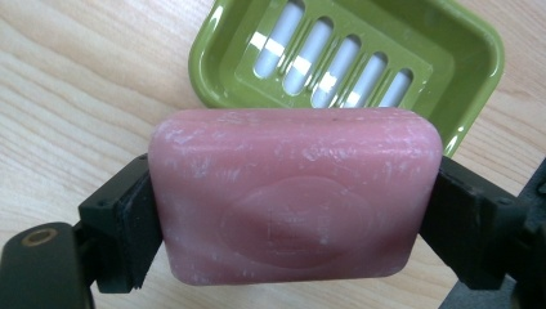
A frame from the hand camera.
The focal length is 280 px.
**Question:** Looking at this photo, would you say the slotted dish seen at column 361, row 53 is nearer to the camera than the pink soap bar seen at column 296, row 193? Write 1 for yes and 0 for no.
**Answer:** 0

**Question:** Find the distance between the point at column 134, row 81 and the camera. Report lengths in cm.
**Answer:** About 14.5 centimeters.

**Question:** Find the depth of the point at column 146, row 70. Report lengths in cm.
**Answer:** About 14.5 centimeters.

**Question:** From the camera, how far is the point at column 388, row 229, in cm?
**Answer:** About 7.4 centimeters.

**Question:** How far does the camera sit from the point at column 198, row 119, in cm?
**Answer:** About 6.7 centimeters.

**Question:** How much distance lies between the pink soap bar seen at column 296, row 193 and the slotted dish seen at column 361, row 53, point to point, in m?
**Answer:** About 0.108 meters.

